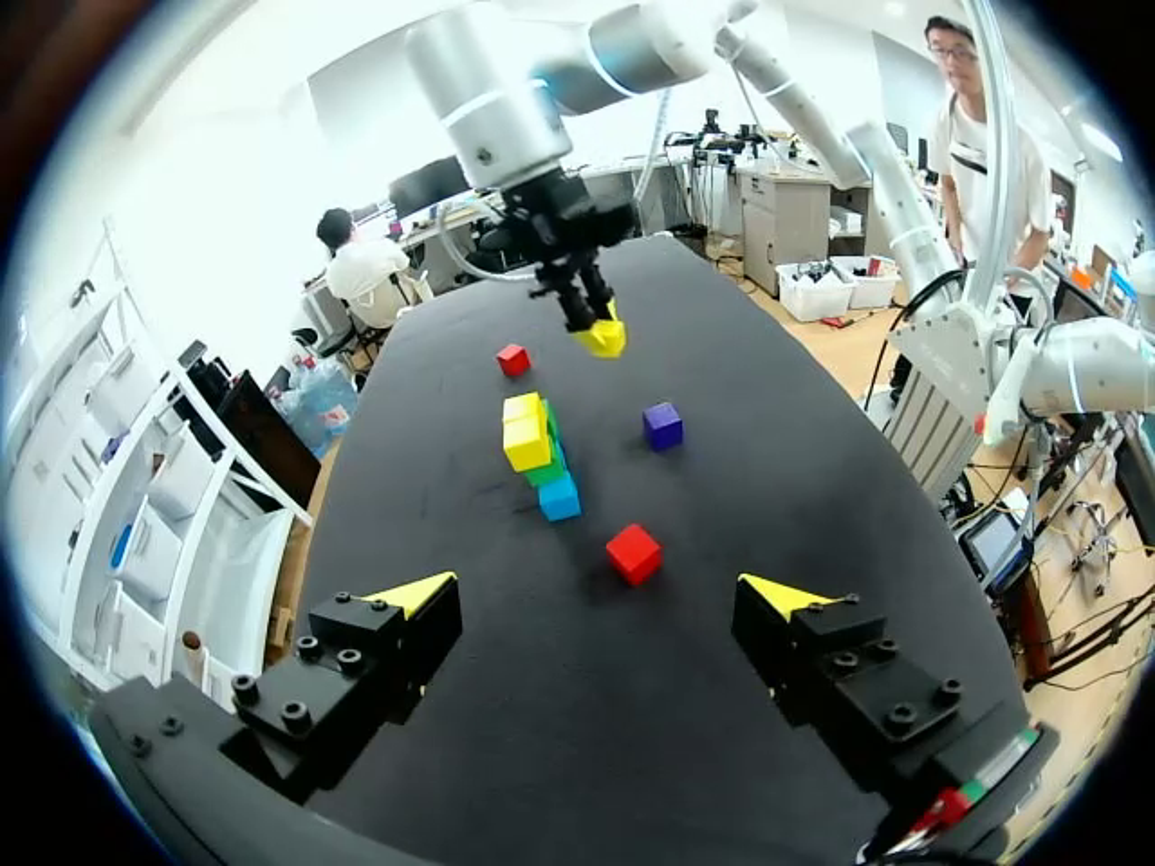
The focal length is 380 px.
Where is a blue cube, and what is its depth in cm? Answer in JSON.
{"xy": [560, 504], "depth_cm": 32.5}
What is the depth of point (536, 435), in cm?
29.0
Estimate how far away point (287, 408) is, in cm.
155.5
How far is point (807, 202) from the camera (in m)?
1.505
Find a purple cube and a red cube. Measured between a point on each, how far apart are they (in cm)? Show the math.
Purple cube: pixel (659, 419), depth ≈ 36.0 cm
Red cube: pixel (636, 554), depth ≈ 27.2 cm
Offset across the image ≈ 10.9 cm
Depth offset = 36.0 − 27.2 = 8.8 cm
Straight-line distance = √(offset across the image² + depth offset²) = √(10.9² + 8.8²) = 14.0 cm
